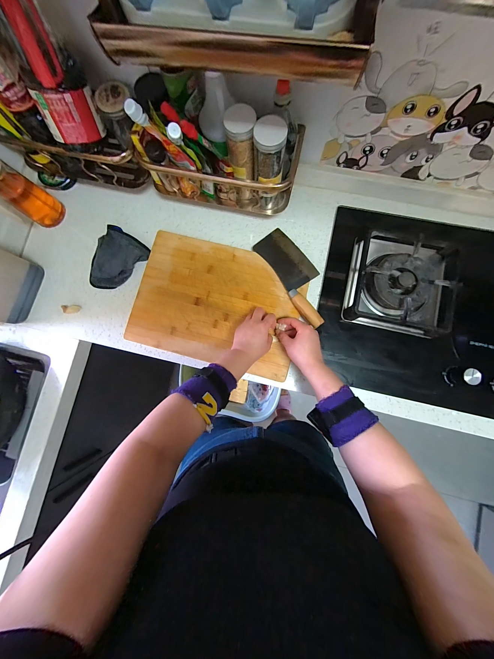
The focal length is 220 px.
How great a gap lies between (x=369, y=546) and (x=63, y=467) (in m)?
0.749

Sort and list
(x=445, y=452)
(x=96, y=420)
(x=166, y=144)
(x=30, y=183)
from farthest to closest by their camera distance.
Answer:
(x=445, y=452)
(x=96, y=420)
(x=30, y=183)
(x=166, y=144)

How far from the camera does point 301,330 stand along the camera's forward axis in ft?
1.512

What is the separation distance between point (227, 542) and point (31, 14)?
83.4 centimetres

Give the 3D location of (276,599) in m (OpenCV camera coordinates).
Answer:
(0.037, 0.339, 0.282)

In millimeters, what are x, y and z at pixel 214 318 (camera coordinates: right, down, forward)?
(-80, -28, 558)

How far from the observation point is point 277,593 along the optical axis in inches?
11.22

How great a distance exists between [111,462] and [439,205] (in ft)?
2.811

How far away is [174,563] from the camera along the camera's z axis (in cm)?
28.9

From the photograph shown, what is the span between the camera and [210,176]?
18.11 inches

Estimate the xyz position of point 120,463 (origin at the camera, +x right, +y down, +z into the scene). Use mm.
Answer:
(-147, 156, 262)

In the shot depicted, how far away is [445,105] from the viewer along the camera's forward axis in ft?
1.278

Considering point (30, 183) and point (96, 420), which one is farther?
point (96, 420)

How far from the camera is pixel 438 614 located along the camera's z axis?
18.3 centimetres

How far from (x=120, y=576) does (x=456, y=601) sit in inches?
11.11

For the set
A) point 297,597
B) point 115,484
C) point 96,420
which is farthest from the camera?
point 96,420

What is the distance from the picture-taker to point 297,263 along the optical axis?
1.854 ft

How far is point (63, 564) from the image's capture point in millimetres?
180

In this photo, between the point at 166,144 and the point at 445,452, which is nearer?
the point at 166,144

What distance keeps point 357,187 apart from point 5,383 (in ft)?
3.220

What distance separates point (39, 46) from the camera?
0.358m

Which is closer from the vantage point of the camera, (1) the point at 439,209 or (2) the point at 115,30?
(2) the point at 115,30

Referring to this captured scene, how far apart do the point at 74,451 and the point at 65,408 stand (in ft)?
0.484
